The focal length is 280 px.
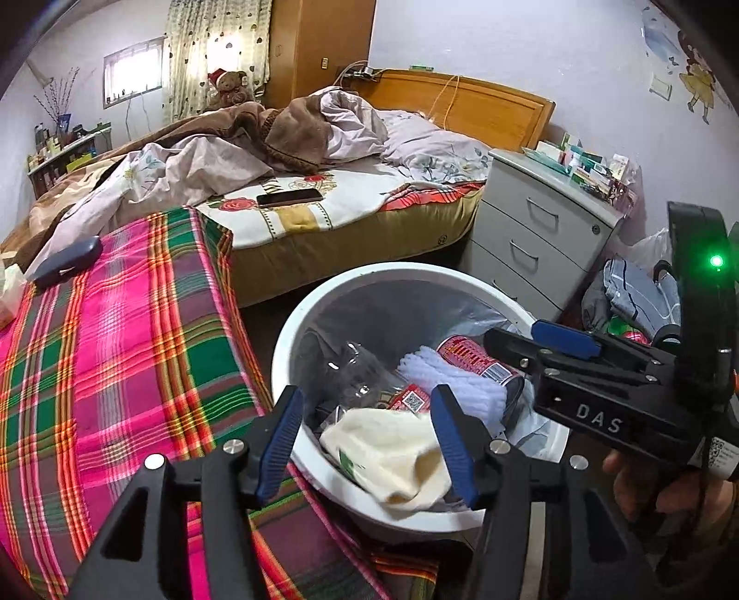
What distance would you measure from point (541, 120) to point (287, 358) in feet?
3.808

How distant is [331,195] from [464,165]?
0.474m

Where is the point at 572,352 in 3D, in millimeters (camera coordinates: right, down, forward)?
(145, 23, 160)

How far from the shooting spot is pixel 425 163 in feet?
2.638

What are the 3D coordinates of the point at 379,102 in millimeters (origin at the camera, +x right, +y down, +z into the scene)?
(85, -1305, 1351)

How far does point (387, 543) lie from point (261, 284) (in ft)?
1.739

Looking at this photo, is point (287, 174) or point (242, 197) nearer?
point (242, 197)

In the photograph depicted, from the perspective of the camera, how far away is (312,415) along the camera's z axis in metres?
0.232

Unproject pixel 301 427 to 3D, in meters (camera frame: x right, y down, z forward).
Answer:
(-0.038, 0.064, 0.158)

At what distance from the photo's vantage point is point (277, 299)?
0.711m

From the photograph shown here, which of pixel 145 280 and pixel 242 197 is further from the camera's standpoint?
pixel 242 197

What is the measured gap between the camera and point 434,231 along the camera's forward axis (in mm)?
761

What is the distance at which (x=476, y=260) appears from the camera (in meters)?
0.842

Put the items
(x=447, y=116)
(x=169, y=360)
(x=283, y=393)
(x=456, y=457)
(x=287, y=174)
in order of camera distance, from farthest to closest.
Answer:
(x=447, y=116) > (x=287, y=174) > (x=169, y=360) > (x=283, y=393) > (x=456, y=457)

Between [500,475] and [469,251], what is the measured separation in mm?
881

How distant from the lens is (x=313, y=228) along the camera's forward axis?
579 millimetres

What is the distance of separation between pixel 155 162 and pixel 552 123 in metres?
1.335

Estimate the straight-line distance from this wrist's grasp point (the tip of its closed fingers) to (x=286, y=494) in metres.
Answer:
0.078

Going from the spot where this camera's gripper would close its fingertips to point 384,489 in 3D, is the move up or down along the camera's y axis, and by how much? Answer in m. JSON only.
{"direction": "down", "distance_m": 0.057}

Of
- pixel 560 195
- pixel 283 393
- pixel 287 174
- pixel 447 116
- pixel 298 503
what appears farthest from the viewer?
pixel 447 116

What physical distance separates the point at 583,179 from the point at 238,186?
3.206 feet

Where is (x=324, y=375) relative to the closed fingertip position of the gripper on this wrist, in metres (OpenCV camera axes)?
(-0.036, 0.015, 0.118)

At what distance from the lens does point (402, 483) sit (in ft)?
0.443

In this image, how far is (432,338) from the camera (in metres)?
0.310

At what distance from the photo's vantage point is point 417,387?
0.766 feet

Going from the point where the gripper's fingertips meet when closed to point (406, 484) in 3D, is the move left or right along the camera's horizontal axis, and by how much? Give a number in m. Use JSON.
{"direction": "right", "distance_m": 0.023}

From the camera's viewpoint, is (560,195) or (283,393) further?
(560,195)
